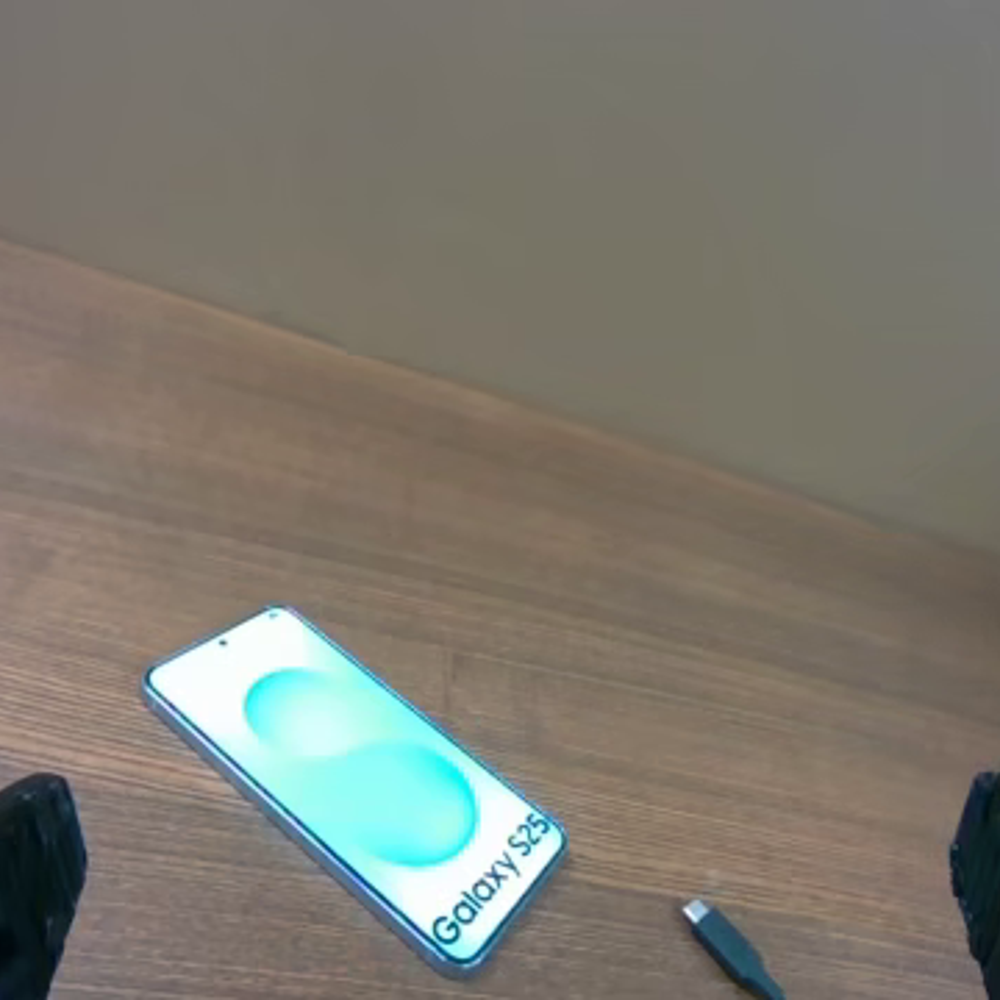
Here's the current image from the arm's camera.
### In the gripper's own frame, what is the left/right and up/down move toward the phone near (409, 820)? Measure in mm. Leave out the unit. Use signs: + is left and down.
[39, 156]

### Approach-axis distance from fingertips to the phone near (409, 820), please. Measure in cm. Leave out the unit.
15.3

